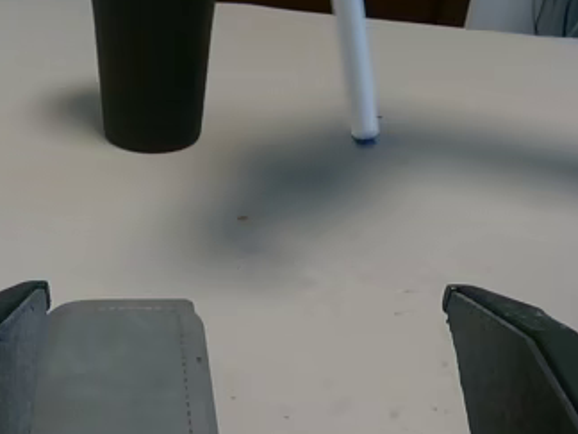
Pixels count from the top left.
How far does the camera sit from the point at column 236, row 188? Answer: The point at column 236, row 188 sits about 37.6 centimeters away.
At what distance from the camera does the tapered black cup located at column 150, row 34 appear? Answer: Estimated at 36.0 centimeters.
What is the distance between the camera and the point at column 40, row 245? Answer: 31.0 centimeters.
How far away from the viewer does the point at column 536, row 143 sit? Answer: Looks like 46.2 centimeters.
